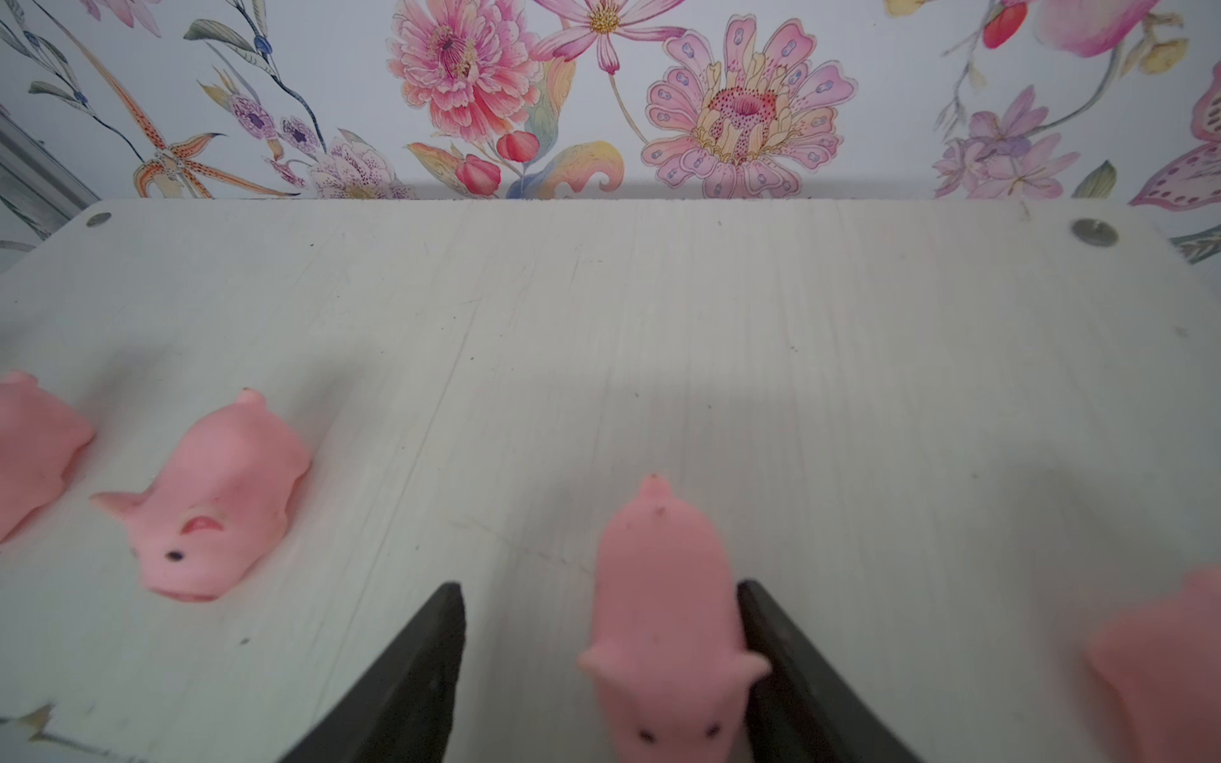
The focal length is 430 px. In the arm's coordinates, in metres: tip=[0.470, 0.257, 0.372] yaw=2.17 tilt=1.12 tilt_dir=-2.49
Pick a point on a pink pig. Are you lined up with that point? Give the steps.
Pink pig: pixel (205, 522)
Where the gripper would land if lowered straight down: (603, 616)
Gap right in the picture ≈ -0.094 m
Gap up in the picture ≈ 0.015 m
Picture right, in the arm's axes = (cos(yaw), sin(yaw)) = (cos(2.17), sin(2.17)) = (-0.564, 0.826)
Picture up, in the arm's axes = (-sin(yaw), cos(yaw)) = (-0.826, -0.564)
Move = gap right × picture right + gap up × picture up = -0.094 × (-0.564, 0.826) + 0.015 × (-0.826, -0.564) = (0.041, -0.086) m
Goal = tip + move = (0.470, 0.257) + (0.041, -0.086) = (0.511, 0.171) m
Distance to move = √(0.041² + (-0.086)²) = 0.095 m
Lined up (within 0.02 m)? 0.095 ≥ 0.02, so no
